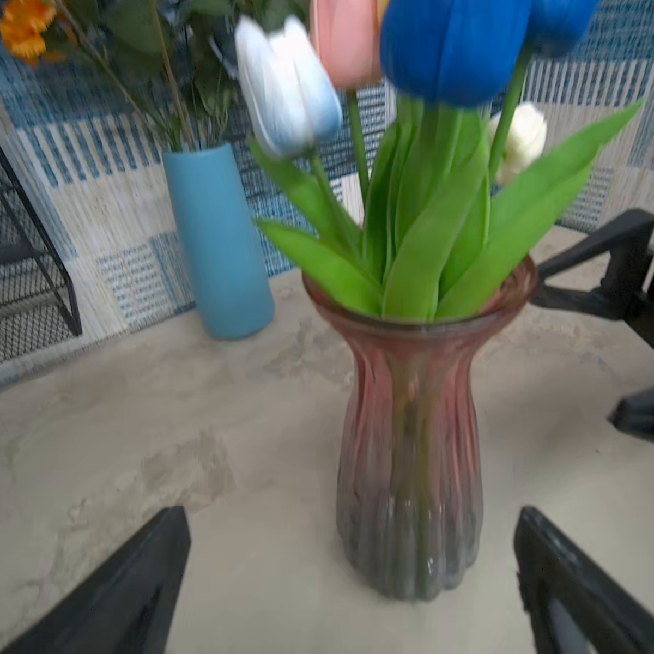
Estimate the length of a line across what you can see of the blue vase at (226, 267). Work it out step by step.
Physical size ~ 21.0 cm
Edge pixels: (198, 151), (243, 337)
Apparent size = sqrt((243 - 198)**2 + (337 - 151)**2) = 191 px
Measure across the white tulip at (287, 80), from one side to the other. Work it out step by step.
Physical size ~ 3.1 cm
Edge pixels: (243, 93), (325, 70)
Apparent size = sqrt((325 - 243)**2 + (93 - 70)**2) = 85 px
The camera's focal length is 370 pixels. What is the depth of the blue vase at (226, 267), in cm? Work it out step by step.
Distance = focal length * physical size / apparent size = 370 * 21.0 / 191 = 40.7 cm
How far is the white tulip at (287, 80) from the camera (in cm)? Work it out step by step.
Distance = focal length * physical size / apparent size = 370 * 3.1 / 85 = 13.5 cm
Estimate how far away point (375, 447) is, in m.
0.185
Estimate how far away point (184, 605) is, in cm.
25.5
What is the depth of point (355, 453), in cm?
20.0
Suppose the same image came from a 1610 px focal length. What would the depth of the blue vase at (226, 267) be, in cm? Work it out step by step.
Distance = focal length * physical size / apparent size = 1610 * 21.0 / 191 = 177.0 cm
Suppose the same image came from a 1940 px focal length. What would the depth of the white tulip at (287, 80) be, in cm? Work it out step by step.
Distance = focal length * physical size / apparent size = 1940 * 3.1 / 85 = 70.8 cm
